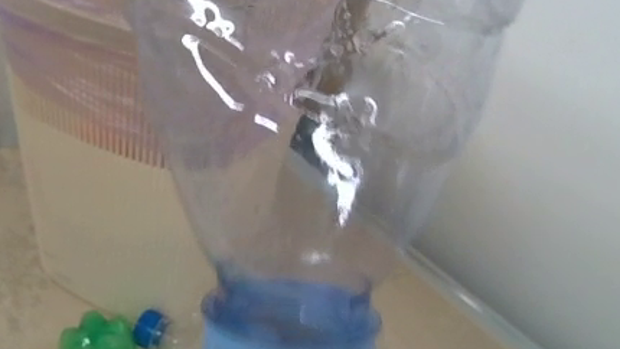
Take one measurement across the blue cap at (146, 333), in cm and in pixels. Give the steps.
Real span ~ 3.1 cm
Endpoints: (140, 345), (158, 312)
Apparent span = sqrt((158 - 140)**2 + (345 - 312)**2) = 38 px
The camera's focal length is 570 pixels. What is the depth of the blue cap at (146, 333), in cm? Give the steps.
Depth = focal length * real span / apparent span = 570 * 3.1 / 38 = 46.5 cm
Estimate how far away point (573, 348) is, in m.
0.639
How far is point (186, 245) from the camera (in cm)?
47.2
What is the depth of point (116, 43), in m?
0.361
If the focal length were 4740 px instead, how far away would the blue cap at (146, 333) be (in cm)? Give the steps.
Depth = focal length * real span / apparent span = 4740 * 3.1 / 38 = 386.7 cm
